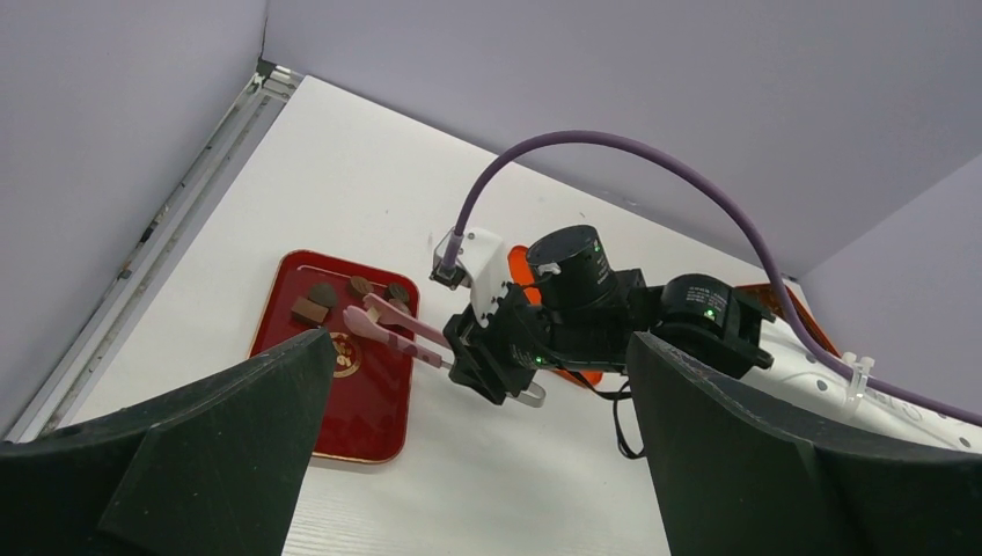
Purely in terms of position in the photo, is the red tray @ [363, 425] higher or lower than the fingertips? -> Lower.
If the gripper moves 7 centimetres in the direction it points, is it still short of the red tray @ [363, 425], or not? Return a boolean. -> True
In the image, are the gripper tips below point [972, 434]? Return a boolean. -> False.
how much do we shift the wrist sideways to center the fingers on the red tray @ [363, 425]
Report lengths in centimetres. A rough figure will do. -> 14 centimetres to the left.
